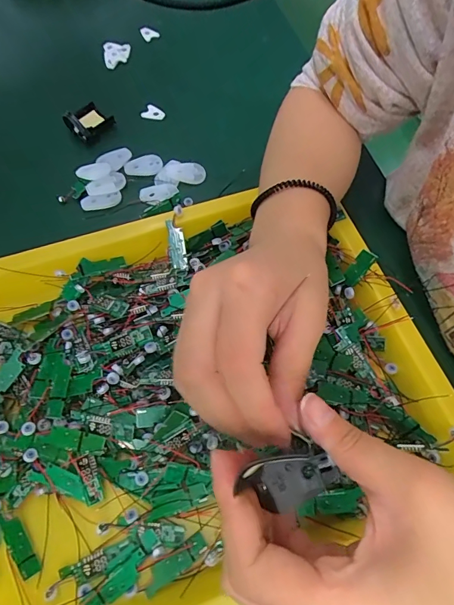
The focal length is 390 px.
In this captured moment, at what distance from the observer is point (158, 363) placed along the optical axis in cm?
26.3

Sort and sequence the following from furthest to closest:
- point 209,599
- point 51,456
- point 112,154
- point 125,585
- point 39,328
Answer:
1. point 112,154
2. point 39,328
3. point 51,456
4. point 125,585
5. point 209,599

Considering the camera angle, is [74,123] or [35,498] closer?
[35,498]

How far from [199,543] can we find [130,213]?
0.858 ft

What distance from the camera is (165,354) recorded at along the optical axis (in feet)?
0.87

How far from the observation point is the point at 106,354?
0.883ft

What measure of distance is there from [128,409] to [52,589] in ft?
0.35

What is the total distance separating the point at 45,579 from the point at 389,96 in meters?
0.37

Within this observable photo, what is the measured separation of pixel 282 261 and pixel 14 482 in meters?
0.22

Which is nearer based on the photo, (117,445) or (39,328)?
(117,445)

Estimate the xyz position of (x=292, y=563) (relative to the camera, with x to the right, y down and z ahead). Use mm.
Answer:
(22, 87, 129)

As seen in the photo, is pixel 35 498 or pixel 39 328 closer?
pixel 35 498

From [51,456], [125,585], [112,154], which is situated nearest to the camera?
[125,585]

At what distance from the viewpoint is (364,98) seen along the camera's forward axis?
0.27 metres

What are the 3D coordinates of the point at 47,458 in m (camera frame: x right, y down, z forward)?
(-0.114, 0.099, 0.246)

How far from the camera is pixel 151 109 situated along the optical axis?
1.323 ft

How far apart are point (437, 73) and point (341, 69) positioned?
0.06m

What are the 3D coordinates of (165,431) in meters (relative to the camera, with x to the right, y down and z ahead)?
(-0.038, 0.080, 0.242)

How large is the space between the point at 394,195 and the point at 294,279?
19.1 cm

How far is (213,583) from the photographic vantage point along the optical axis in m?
0.21

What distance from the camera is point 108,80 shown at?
1.501ft

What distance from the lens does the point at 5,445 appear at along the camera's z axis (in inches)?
9.81

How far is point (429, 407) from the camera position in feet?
0.80
